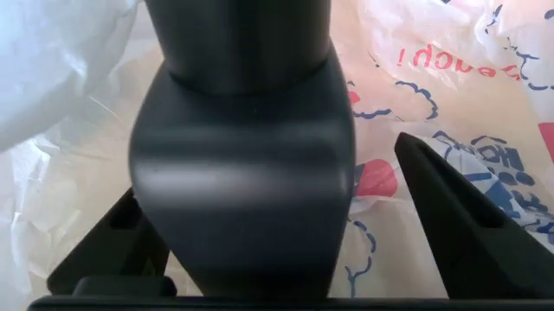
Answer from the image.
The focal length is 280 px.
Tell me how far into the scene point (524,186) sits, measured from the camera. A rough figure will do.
Around 13 centimetres.
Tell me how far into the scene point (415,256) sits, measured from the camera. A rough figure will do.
Around 12 centimetres.
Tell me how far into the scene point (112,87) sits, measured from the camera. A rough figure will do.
Around 24 centimetres.
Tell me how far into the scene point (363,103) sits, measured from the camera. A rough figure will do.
Around 19 centimetres.
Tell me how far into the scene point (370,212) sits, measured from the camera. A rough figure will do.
Around 15 centimetres.
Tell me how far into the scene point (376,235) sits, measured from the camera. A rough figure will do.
Around 14 centimetres.
